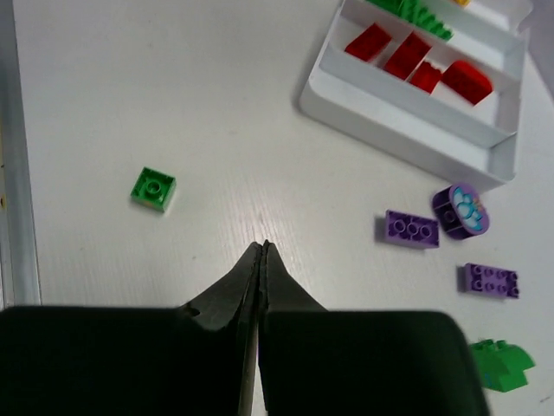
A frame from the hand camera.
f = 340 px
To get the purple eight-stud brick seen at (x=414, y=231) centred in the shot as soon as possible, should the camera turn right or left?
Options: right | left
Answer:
right
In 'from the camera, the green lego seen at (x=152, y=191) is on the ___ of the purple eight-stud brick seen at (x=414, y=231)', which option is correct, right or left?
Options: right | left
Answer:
left
